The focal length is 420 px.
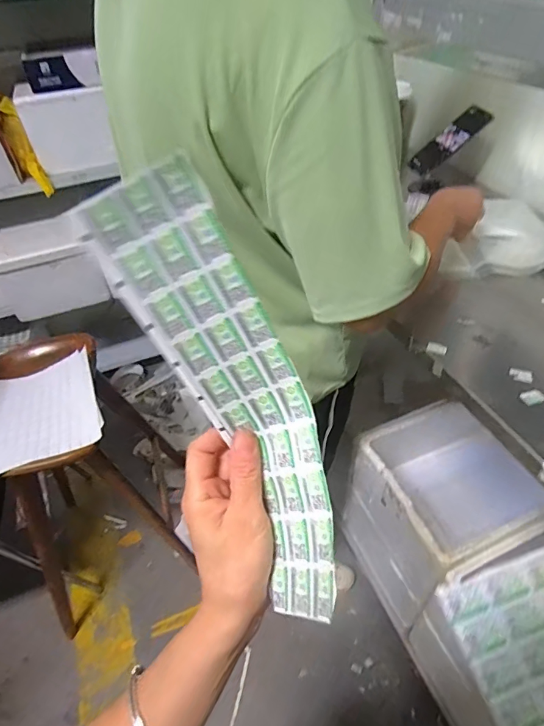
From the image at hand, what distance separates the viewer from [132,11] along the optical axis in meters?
0.428

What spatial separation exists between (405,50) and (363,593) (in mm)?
1492

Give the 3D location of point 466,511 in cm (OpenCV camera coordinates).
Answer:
(47.1, 36.0, 102.9)

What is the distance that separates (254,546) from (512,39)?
106.8 centimetres

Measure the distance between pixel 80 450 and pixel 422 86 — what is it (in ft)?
3.824

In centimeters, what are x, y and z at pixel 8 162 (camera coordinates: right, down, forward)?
(-79.4, -60.3, 127.7)

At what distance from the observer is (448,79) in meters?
1.002

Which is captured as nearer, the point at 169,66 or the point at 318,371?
the point at 169,66

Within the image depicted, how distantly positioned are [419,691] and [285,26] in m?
1.422

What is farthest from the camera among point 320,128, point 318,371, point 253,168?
point 318,371

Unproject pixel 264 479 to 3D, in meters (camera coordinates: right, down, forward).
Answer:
(-0.005, 0.078, 0.282)

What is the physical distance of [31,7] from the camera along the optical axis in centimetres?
118.2

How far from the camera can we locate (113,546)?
1.477 m

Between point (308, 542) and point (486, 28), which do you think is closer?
point (308, 542)

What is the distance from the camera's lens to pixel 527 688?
25.2cm

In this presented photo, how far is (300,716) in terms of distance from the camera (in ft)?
3.686

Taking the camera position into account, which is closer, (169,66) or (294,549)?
(294,549)

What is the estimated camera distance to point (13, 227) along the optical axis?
4.614 feet

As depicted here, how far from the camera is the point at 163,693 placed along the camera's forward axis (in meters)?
0.265

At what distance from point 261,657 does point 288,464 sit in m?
1.194

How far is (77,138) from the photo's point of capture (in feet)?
4.583

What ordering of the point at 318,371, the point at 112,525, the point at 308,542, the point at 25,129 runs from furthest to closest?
the point at 112,525
the point at 25,129
the point at 318,371
the point at 308,542

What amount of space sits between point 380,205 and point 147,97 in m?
0.263
